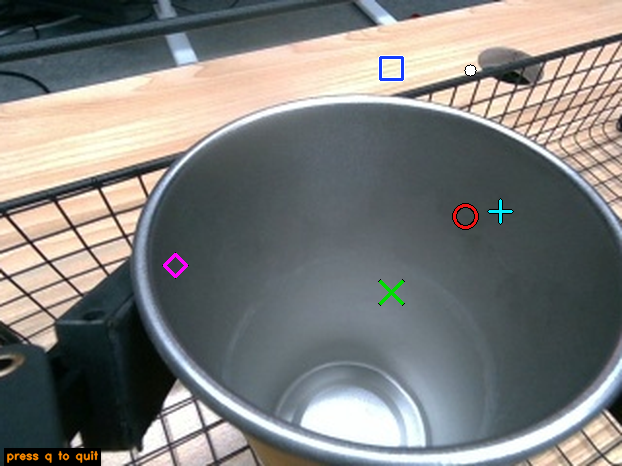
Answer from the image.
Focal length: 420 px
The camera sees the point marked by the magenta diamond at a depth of 8 centimeters.
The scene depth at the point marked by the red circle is 10 centimeters.
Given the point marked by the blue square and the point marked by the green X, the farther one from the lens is the point marked by the blue square.
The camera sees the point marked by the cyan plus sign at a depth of 9 centimeters.
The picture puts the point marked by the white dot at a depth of 31 centimeters.
